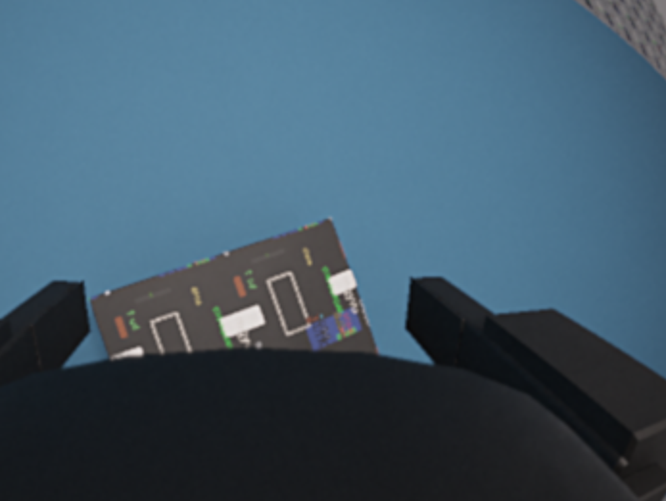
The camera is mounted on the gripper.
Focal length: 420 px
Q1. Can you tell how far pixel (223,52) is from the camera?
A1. 30.5cm

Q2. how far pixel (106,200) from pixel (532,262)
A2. 38.9cm

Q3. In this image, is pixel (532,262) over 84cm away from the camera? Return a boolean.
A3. false

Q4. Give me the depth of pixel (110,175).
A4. 25.5cm

